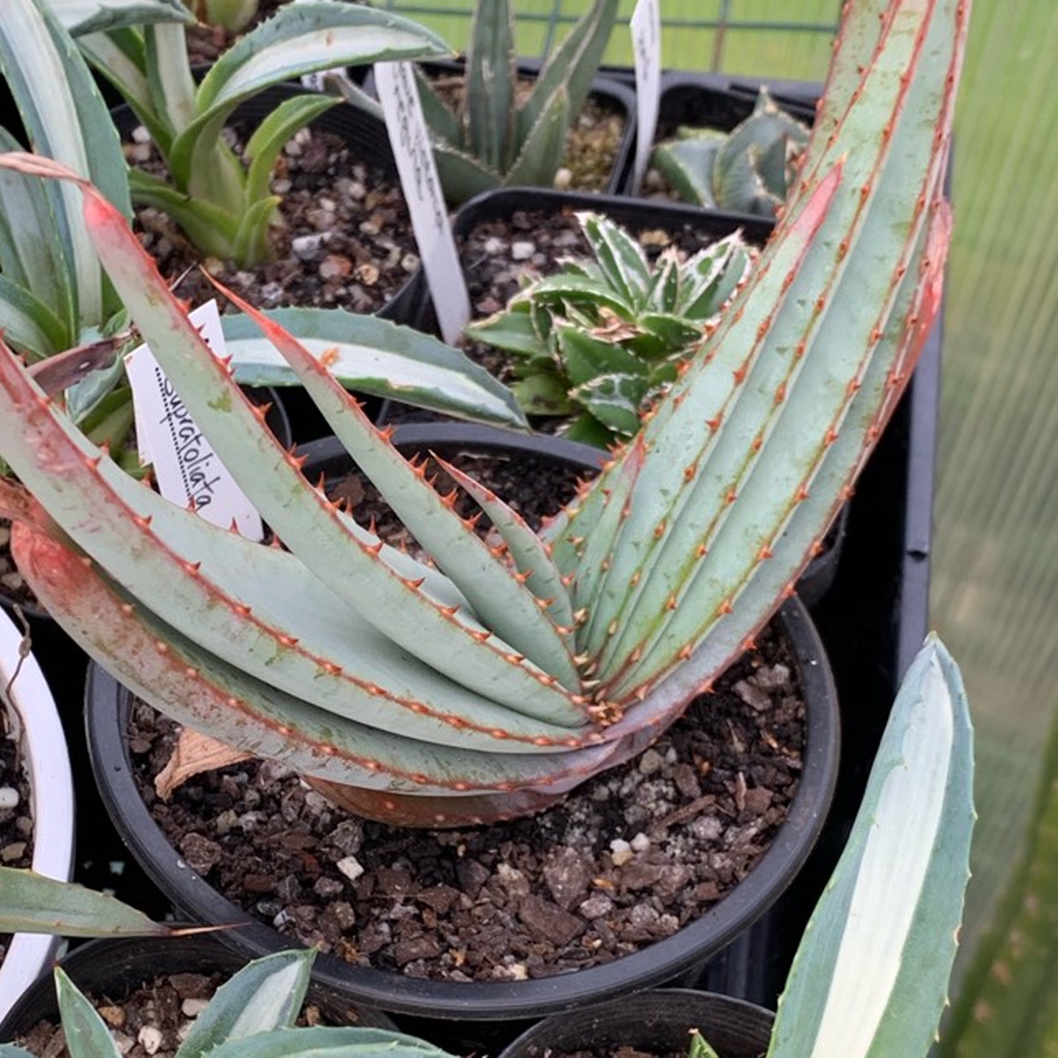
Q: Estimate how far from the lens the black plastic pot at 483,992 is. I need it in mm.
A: About 391 mm.
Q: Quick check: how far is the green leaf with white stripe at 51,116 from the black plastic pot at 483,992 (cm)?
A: approx 19.7 cm
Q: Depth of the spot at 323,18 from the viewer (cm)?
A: Around 47.7 cm.
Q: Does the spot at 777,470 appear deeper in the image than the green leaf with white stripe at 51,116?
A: No
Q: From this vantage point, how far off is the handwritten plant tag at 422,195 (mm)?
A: It's roughly 512 mm from the lens.
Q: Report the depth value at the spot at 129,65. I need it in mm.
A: Maybe 534 mm.
